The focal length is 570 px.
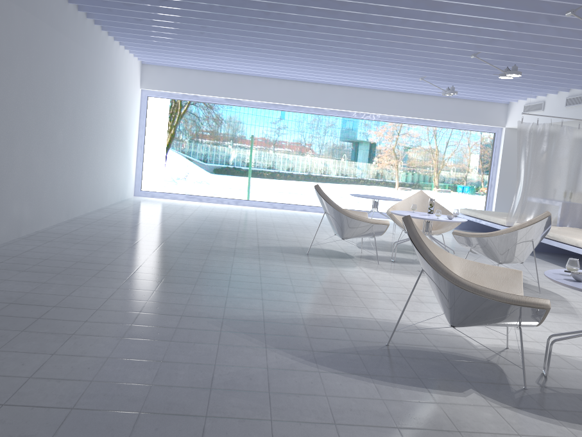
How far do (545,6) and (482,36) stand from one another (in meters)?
1.08

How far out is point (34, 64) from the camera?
5.47 metres

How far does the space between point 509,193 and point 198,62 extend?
6.45 meters

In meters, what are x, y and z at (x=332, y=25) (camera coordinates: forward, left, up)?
(6.11, -0.45, 2.08)

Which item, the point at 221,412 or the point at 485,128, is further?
the point at 485,128

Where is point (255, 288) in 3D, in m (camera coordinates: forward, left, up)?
(4.35, 0.27, -0.53)

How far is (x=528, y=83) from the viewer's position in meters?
8.45

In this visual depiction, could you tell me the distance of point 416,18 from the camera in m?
5.47

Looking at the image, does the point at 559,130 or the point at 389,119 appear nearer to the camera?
the point at 559,130

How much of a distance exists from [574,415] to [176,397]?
1748 millimetres

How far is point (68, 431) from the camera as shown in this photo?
6.51ft

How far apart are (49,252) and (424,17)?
4085 mm

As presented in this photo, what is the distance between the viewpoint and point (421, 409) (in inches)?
96.4

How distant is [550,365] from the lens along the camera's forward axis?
10.5 ft

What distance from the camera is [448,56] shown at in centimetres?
728

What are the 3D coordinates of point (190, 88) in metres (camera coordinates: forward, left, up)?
(10.53, 1.85, 2.41)

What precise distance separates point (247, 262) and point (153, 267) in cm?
95

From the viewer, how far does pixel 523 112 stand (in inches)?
405

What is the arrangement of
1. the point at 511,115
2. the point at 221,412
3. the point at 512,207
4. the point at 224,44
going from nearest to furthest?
1. the point at 221,412
2. the point at 224,44
3. the point at 512,207
4. the point at 511,115

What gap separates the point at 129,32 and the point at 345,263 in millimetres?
4438

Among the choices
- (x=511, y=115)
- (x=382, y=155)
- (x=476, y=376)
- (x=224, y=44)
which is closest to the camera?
(x=476, y=376)

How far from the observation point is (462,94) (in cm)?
1051

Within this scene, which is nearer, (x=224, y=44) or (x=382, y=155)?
(x=224, y=44)
